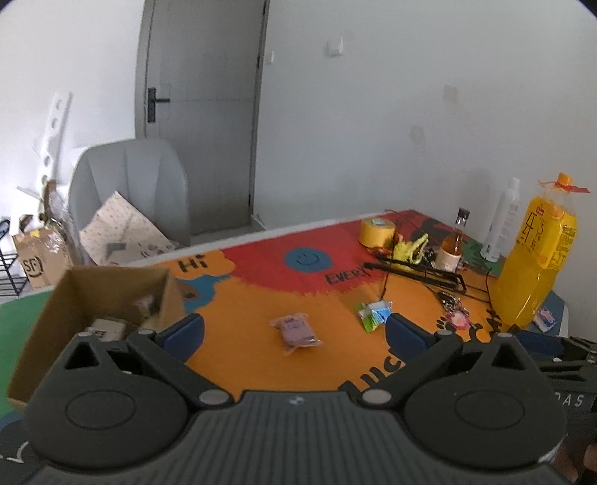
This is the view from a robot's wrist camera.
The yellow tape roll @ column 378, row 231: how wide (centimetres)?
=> Approx. 7.5 centimetres.
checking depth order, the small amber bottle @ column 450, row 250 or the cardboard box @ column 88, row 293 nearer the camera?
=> The cardboard box.
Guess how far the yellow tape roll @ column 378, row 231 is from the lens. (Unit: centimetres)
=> Approx. 58.5 centimetres.
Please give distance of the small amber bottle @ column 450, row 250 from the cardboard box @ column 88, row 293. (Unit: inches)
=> Approx. 25.1 inches.
